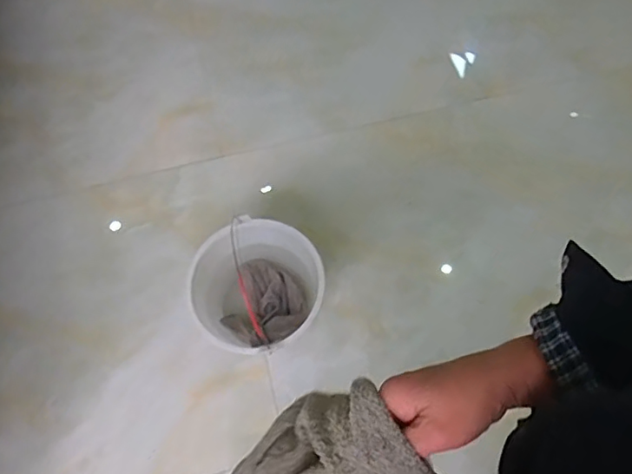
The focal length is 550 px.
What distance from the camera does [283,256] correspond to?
4.195ft

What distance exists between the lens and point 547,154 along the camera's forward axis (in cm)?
161.3

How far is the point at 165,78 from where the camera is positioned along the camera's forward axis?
5.287 feet

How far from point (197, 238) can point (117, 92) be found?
50.9 cm

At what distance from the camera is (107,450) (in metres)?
1.243

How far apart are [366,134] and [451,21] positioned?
0.563 meters

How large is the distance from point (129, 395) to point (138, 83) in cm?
86.7

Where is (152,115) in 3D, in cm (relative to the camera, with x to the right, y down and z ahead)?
(-46.1, -34.3, 157.3)

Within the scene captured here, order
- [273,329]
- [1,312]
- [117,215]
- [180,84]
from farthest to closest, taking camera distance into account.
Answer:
1. [180,84]
2. [117,215]
3. [1,312]
4. [273,329]

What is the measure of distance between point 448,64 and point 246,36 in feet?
2.067

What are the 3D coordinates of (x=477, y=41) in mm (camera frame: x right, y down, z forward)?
(522, -633, 1737)

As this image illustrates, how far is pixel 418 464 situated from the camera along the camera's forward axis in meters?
0.359

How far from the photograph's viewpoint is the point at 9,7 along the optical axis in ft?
6.023

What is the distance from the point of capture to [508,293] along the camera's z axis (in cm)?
146.4

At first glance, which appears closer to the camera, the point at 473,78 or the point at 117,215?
the point at 117,215

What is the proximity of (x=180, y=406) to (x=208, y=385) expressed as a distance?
0.255ft

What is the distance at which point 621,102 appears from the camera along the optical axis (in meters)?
1.681

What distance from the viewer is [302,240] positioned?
1.214 m

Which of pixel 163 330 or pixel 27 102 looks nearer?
pixel 163 330

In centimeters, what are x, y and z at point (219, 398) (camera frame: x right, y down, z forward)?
(-22.7, 38.1, 132.6)

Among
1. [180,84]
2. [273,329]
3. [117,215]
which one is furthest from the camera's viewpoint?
[180,84]

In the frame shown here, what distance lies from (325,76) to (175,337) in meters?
0.907

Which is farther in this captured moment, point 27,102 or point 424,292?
point 27,102
